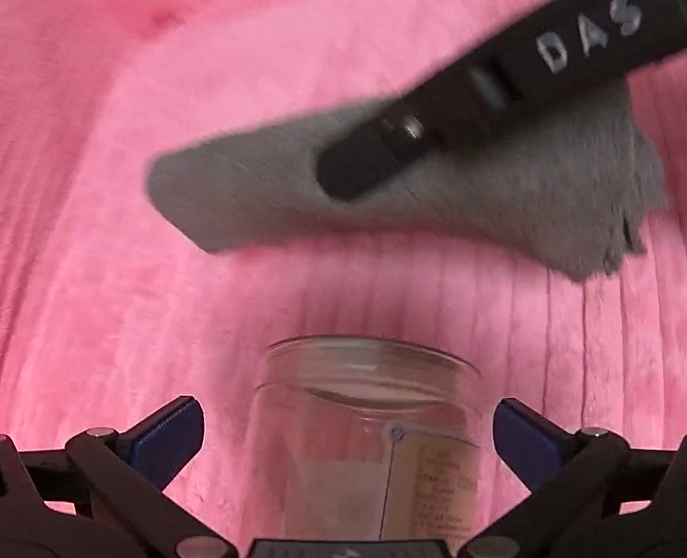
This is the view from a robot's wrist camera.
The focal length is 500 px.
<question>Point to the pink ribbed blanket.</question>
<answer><16, 187></answer>
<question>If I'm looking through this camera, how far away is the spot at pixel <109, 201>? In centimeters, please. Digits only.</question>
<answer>33.8</answer>
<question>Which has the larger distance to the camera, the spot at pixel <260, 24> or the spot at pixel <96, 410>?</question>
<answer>spot at pixel <260, 24></answer>
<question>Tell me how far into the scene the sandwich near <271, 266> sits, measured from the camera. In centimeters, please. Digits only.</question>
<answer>no sandwich visible</answer>
